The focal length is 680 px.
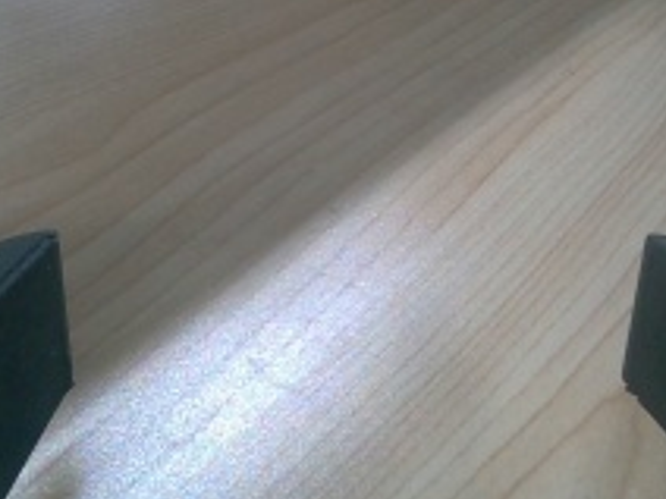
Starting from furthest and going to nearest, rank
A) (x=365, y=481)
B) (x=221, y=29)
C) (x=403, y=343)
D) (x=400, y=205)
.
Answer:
(x=221, y=29) → (x=400, y=205) → (x=403, y=343) → (x=365, y=481)

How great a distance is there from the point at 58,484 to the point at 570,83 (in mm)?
191

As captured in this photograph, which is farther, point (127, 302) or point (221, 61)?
point (221, 61)

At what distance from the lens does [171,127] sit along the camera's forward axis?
0.551 feet

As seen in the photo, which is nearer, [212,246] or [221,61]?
[212,246]

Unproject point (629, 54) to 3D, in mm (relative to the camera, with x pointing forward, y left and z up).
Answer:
(244, -104, 69)

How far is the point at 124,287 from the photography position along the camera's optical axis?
136 millimetres

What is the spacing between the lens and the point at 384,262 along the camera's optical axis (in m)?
0.157

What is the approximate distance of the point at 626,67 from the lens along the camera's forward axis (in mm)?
237

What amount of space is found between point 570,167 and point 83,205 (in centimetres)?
13.1

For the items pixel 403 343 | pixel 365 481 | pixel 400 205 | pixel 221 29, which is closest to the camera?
pixel 365 481

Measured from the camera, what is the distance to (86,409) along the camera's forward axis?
118 mm

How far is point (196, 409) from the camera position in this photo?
0.405 ft

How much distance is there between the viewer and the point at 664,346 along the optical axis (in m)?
0.090

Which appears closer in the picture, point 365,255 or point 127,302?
point 127,302

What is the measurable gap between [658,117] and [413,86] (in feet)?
0.269

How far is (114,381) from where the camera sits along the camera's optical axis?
0.403ft

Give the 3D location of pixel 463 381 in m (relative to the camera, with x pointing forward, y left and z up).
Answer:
(0.141, -0.026, -0.027)

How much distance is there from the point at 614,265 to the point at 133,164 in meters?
0.120

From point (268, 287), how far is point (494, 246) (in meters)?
0.058

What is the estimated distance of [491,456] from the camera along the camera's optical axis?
0.132m

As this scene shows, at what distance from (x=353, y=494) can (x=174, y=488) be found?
31 mm

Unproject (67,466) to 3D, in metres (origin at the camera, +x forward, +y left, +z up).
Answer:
(0.112, 0.044, -0.036)
